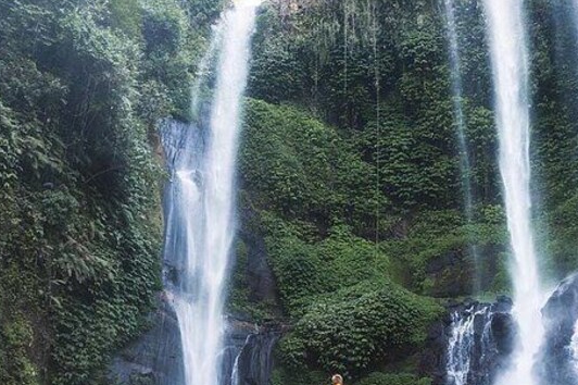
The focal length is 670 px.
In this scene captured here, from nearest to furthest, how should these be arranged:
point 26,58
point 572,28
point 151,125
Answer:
point 26,58
point 151,125
point 572,28

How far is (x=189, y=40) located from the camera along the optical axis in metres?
19.4

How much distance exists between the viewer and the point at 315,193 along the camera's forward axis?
17.9 metres

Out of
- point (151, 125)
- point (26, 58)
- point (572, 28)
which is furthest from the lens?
point (572, 28)

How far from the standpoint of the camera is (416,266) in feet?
53.1

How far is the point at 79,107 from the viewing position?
11.6 metres

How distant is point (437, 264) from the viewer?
52.5 ft

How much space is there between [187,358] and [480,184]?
923 centimetres

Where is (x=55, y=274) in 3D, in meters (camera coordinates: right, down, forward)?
(-3.43, 1.22, 10.17)

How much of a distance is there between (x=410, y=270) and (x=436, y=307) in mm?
2804

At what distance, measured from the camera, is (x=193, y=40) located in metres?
19.7

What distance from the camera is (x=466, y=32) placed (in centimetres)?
1991

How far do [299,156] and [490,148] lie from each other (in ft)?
17.0

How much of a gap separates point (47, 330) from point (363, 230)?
375 inches

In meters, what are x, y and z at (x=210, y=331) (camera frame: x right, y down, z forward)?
(-1.57, 2.77, 13.42)

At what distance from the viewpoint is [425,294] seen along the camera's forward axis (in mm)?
15424

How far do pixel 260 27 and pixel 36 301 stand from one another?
13.9 metres

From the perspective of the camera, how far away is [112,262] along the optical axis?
1157 centimetres

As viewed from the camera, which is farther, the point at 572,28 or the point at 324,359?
the point at 572,28

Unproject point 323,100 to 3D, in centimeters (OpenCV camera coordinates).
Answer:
(105, -276, 2046)

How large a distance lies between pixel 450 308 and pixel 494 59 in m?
8.74

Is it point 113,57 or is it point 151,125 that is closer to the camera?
point 113,57

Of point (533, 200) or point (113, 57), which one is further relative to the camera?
point (533, 200)
